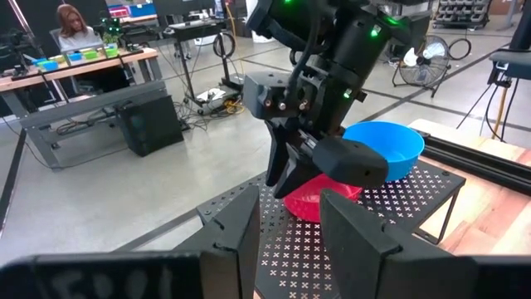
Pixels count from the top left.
Operator: To get to the rack at (398, 217) in this view, which way must the crimson mini bowl at (306, 204) slide, left or right?
Robot: right
Operator: gripper goes 33 cm forward, fingertips short of the rack at (398, 217)?
Robot: No
